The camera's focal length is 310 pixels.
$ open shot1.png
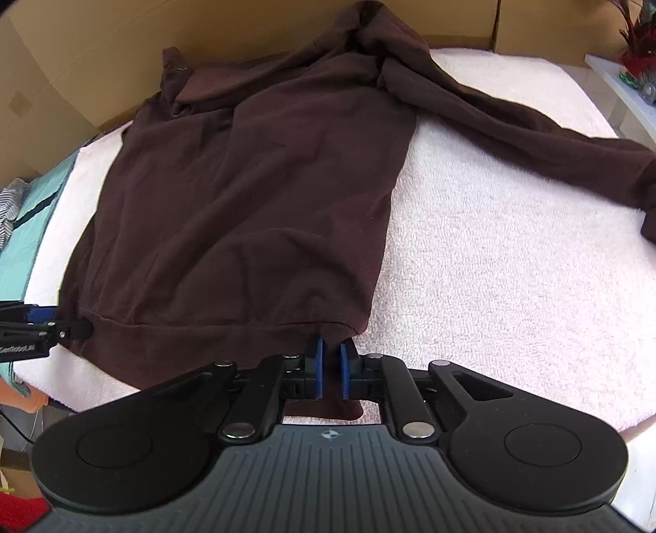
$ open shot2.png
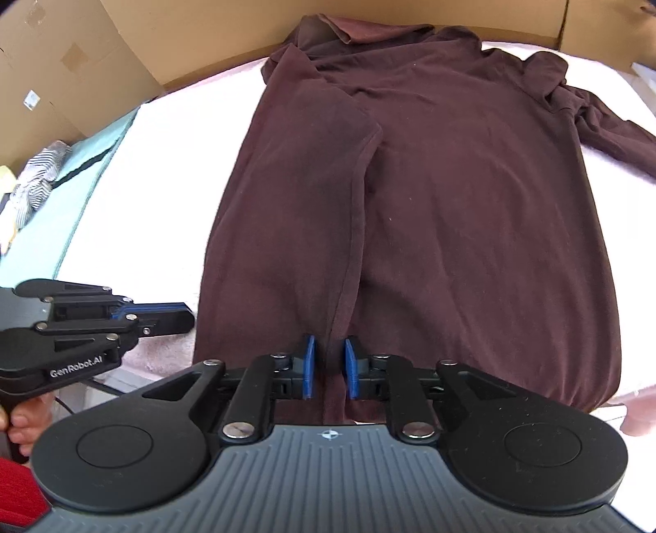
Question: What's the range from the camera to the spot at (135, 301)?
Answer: 23.1 centimetres.

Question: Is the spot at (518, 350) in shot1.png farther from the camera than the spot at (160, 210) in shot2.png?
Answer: No.

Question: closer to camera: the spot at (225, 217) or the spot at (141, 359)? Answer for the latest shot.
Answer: The spot at (225, 217).

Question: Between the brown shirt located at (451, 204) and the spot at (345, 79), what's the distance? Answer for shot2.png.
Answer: 18.9 centimetres.

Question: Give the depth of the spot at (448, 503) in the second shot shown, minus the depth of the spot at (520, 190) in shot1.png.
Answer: -15.3 centimetres.

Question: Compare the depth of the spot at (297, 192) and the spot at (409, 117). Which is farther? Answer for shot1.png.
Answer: The spot at (409, 117).

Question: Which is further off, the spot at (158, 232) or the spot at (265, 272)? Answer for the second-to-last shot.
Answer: The spot at (158, 232).

